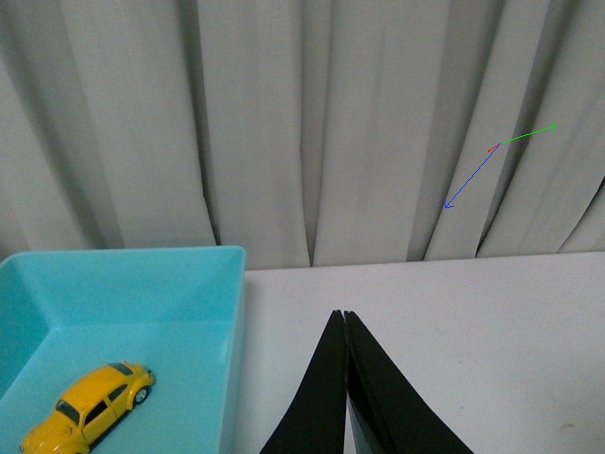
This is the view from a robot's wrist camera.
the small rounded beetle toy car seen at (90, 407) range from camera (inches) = 11.9
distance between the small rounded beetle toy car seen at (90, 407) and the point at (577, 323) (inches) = 20.8
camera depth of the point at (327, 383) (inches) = 2.8
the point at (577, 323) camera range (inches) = 17.8
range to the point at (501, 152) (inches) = 17.7
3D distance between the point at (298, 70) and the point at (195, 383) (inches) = 12.9
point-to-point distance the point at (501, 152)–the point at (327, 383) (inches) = 18.2
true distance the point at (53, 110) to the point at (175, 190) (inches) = 6.0
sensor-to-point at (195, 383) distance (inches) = 14.8
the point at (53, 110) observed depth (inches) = 16.1
